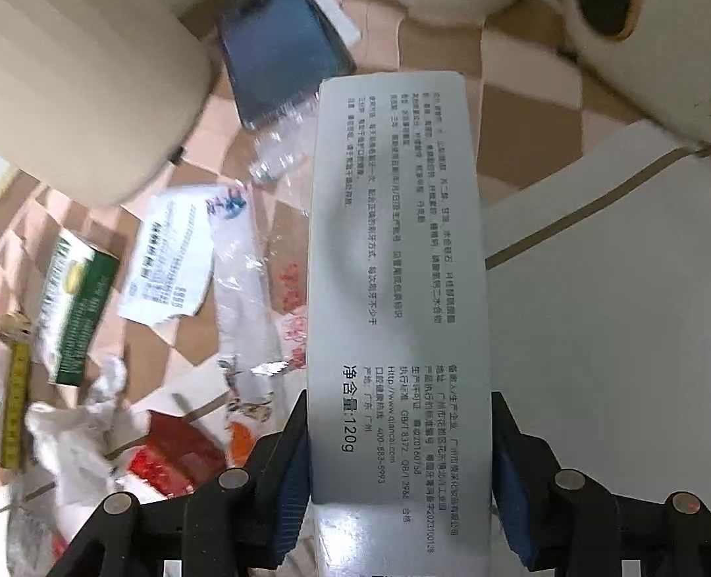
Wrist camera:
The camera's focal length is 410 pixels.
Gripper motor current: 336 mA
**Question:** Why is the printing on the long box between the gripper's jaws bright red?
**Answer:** The printing on that box is actually dark grey or black, not red.

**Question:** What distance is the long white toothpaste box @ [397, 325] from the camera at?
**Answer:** approx. 4.0 inches

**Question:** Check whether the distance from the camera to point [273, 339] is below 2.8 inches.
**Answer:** no

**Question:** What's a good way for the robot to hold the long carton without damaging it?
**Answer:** Grip it gently by its two long sides, with just enough force to stop it slipping and not crush the card.

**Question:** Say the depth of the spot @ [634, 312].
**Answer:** approx. 4.6 inches

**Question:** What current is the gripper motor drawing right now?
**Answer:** 336 mA

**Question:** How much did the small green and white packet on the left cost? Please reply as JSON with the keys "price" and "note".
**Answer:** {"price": null, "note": "The photo doesn't show what it cost, so I can't tell."}

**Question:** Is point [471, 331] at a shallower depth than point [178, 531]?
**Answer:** no

